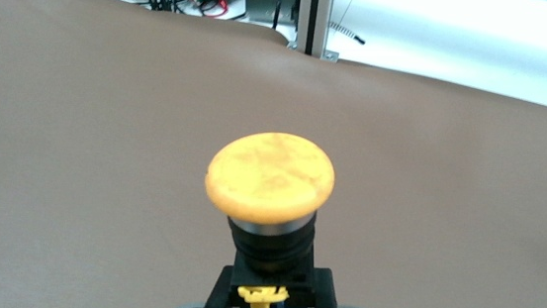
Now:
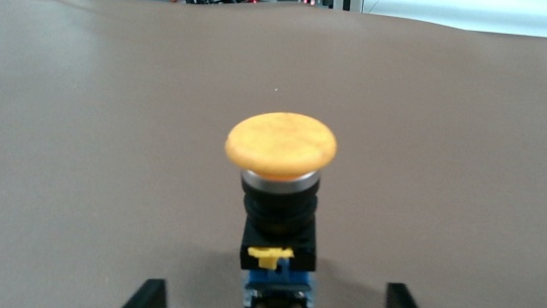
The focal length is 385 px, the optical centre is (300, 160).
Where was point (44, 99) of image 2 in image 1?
[16, 197]
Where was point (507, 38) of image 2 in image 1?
[457, 94]
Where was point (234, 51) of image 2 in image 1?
[194, 113]
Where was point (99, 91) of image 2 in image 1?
[66, 184]
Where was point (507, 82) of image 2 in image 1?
[434, 176]
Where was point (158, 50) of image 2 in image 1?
[121, 109]
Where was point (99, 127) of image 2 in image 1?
[69, 244]
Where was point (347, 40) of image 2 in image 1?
[304, 97]
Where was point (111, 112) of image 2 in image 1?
[79, 220]
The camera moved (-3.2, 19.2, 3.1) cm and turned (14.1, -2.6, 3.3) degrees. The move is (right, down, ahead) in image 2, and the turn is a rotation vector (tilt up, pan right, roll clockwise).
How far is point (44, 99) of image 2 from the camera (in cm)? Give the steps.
Same point in image 1: (16, 197)
Lens distortion: small
Without the rotation = (16, 197) rotated by (-14.1, 2.6, -3.3) degrees = (31, 311)
Shift in y = 311 − 99 = 212 px
Pixels from centre = 311 − 160 = 151 px
Depth = (focal length × move down − pixels from centre × move ahead) / shift = (385 × 19.2 − 151 × 3.1) / 212 = (7392 − 468.1) / 212 = 6923.9 / 212 = 32.7 cm
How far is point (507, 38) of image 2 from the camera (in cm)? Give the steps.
Same point in image 1: (457, 94)
Lens distortion: small
Without the rotation = (457, 94) rotated by (-14.1, 2.6, -3.3) degrees = (474, 180)
Shift in y = 180 − 38 = 142 px
Pixels from centre = 180 − 160 = 20 px
Depth = (focal length × move down − pixels from centre × move ahead) / shift = (385 × 19.2 − 20 × 3.1) / 142 = (7392 − 62) / 142 = 7330 / 142 = 51.6 cm
